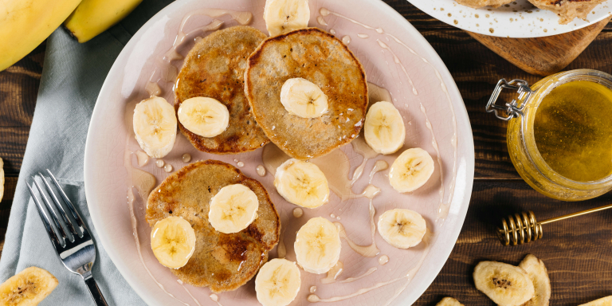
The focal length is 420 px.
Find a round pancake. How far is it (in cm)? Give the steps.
Pixel: (209, 243)
Edge pixels: (179, 170), (251, 276)
Span in the image = √((251 − 179)² + (276 − 170)²) = 128 px
True span ≈ 9.3 cm
Depth = focal length × true span / span in the image = 420 × 9.3 / 128 = 30.5 cm
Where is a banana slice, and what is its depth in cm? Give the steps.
Pixel: (154, 126)
Edge pixels: (151, 96), (158, 158)
Span in the image = √((158 − 151)² + (158 − 96)²) = 62 px
True span ≈ 4.3 cm
Depth = focal length × true span / span in the image = 420 × 4.3 / 62 = 29.1 cm
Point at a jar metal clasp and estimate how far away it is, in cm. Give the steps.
Pixel: (514, 103)
Edge pixels: (495, 114), (527, 82)
Span in the image = √((527 − 495)² + (114 − 82)²) = 45 px
True span ≈ 3.3 cm
Depth = focal length × true span / span in the image = 420 × 3.3 / 45 = 30.8 cm
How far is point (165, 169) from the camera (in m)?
0.31
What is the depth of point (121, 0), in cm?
29.4
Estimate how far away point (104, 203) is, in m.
0.30
